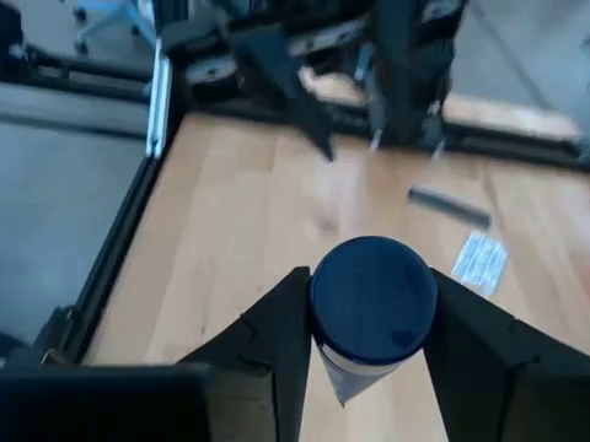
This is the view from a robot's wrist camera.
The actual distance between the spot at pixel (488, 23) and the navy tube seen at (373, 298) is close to 165.9 in.
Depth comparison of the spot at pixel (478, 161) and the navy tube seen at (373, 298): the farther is the spot at pixel (478, 161).
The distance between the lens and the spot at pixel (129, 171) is 65.9 in.
